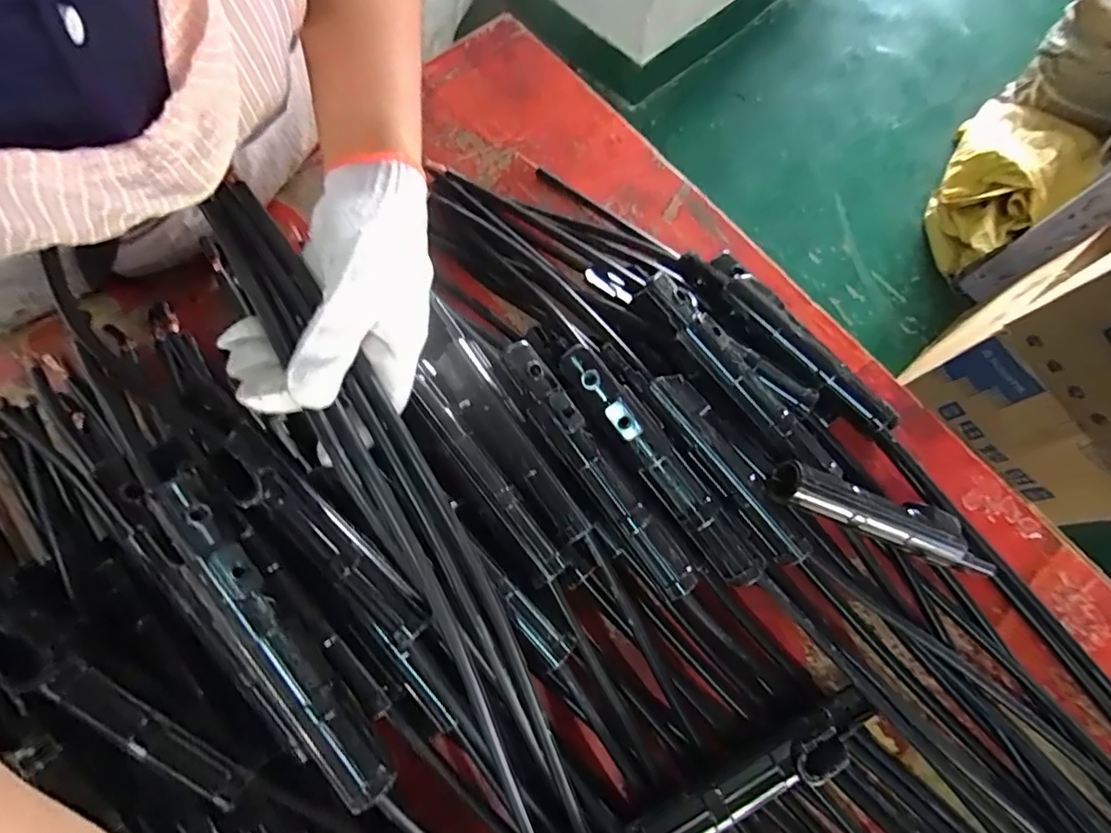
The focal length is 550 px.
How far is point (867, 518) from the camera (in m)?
0.370
